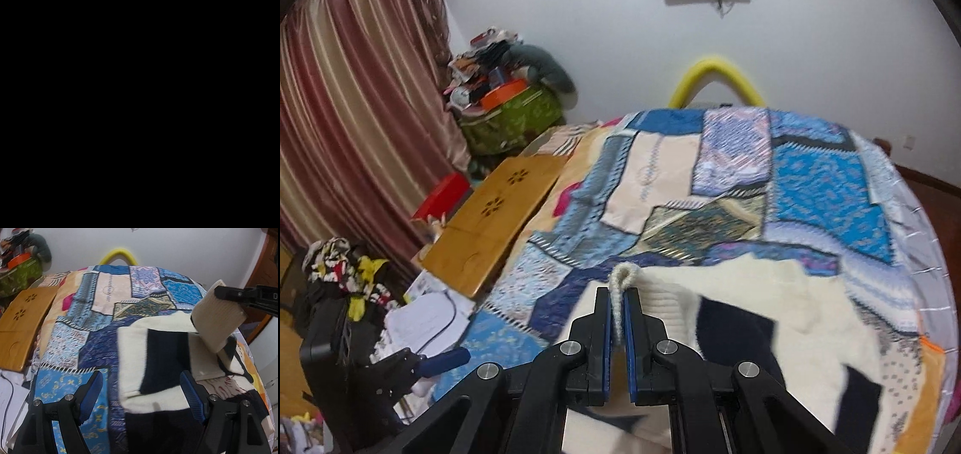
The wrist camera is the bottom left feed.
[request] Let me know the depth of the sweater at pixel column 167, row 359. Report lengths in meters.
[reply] 0.249 meters.
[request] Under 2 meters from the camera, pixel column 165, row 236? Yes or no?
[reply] Yes.
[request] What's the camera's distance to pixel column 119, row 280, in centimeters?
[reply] 56.0 centimeters.
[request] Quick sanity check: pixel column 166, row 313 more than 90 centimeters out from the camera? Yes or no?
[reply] No.
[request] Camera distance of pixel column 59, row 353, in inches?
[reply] 10.2 inches.
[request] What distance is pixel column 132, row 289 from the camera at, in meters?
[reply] 0.540 meters.
